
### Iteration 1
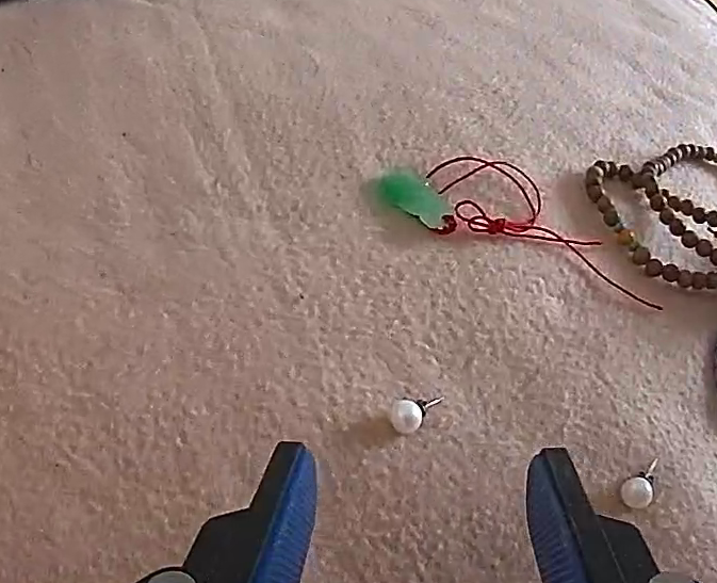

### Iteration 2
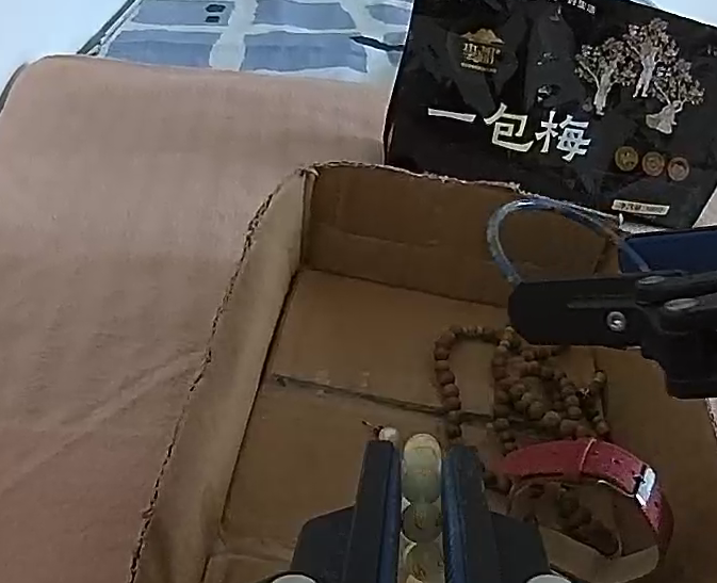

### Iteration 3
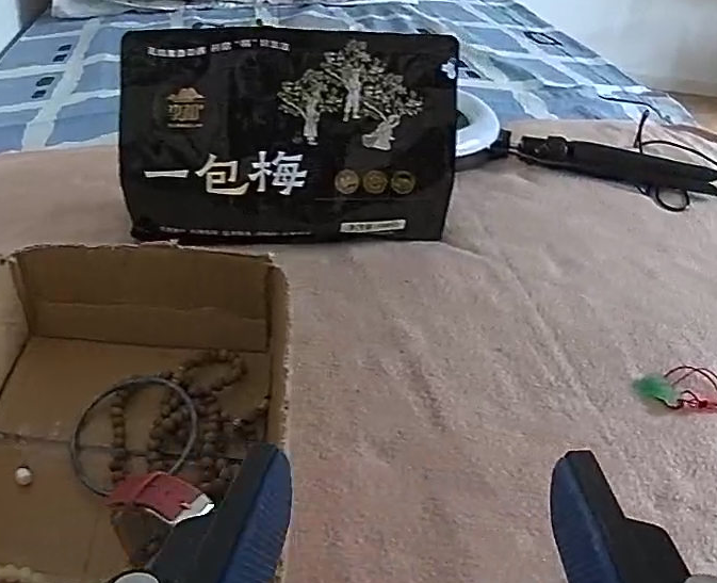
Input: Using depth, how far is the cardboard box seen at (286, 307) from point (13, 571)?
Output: About 18.0 cm, straight-line.
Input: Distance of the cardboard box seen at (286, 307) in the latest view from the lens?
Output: Maybe 31.6 cm.
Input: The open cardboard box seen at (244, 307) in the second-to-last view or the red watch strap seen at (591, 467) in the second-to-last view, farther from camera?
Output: The open cardboard box, by depth.
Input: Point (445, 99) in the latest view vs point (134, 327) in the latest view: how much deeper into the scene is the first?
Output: My estimate is 8.2 cm.
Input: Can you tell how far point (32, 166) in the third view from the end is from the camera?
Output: About 20.2 cm.
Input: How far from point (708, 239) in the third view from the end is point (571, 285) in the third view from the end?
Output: The distance is about 8.2 cm.
